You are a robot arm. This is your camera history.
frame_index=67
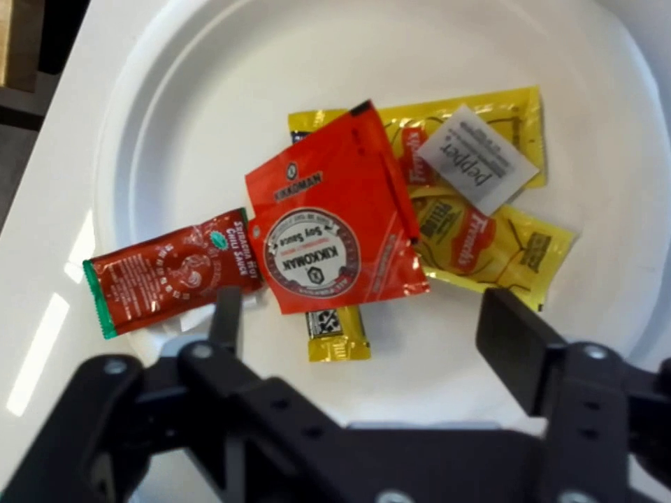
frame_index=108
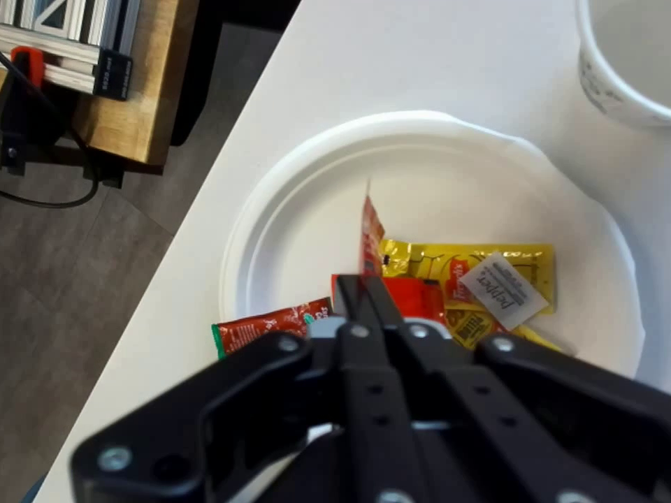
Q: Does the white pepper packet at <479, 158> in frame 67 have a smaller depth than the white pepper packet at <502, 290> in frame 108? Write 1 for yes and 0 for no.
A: 1
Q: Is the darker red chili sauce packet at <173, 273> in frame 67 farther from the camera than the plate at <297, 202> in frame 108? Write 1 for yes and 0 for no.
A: 0
